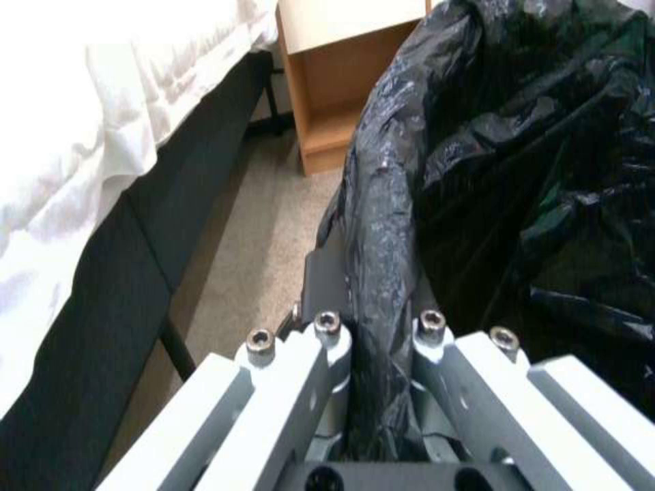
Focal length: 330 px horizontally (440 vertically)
Does point (316, 213) lie farther from the camera than point (154, 254)? Answer yes or no. Answer: yes
Which is nearer to us in this shot, point (233, 271) or point (166, 226)? Use a full sentence. Answer: Of point (233, 271) and point (166, 226), the lower depth value goes to point (166, 226).
Who is nearer to the camera, point (183, 186) or point (308, 47)? Use a full sentence. Answer: In the comparison between point (183, 186) and point (308, 47), the closer to the camera is point (183, 186).
